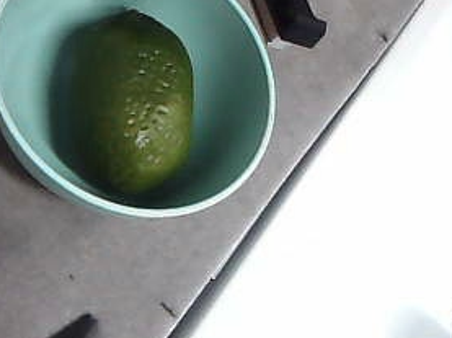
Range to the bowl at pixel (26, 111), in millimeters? 319 mm
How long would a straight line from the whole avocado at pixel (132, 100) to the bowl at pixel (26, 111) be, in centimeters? 5.5 cm
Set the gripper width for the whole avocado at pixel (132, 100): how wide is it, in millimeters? 46 mm
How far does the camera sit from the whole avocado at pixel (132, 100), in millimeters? 295 mm
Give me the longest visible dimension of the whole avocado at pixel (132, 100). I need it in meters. 0.078 m
